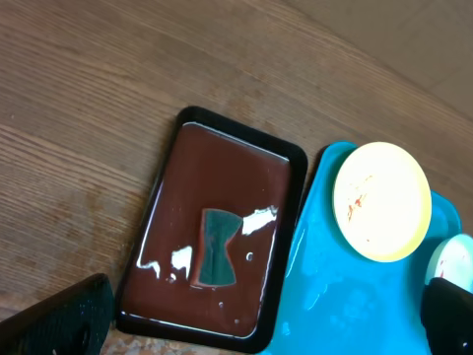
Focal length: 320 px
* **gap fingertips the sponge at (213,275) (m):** 0.330
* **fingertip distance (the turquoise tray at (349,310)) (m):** 0.427
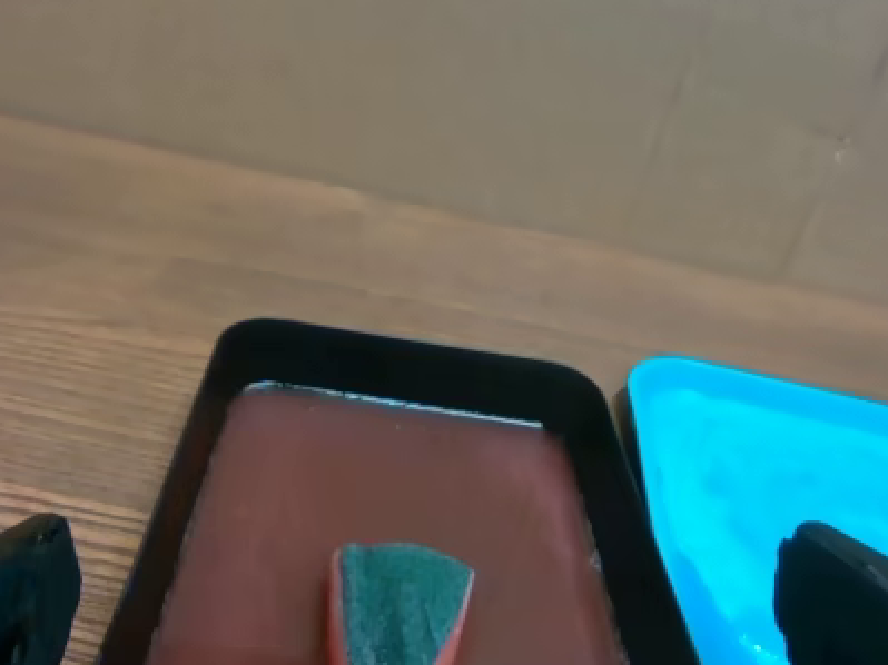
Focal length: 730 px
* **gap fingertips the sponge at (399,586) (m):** 0.175
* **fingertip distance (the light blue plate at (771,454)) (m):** 0.374
